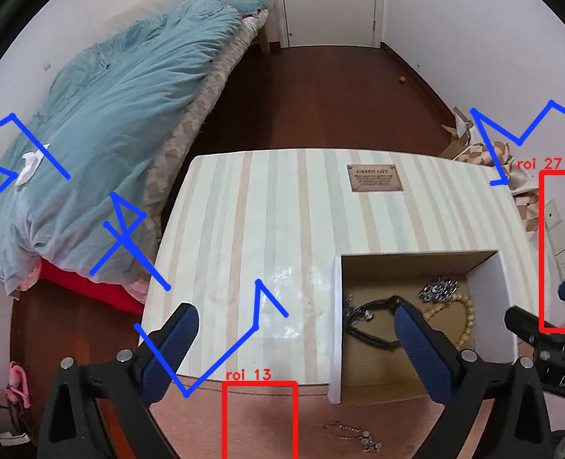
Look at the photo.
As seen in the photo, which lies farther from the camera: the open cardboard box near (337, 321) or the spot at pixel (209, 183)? The spot at pixel (209, 183)
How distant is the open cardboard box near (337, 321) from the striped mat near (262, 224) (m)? 0.165 m
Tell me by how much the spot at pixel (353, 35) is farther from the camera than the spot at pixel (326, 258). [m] 1.299 m
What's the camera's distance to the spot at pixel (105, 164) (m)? 0.252 m
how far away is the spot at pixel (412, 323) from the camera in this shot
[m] 0.086 m
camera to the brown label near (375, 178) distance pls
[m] 0.310 m
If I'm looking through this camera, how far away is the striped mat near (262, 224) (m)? 0.295 m
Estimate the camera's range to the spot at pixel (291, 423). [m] 0.180 m
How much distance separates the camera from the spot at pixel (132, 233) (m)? 0.299 m
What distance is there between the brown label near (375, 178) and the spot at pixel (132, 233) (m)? 0.356 m
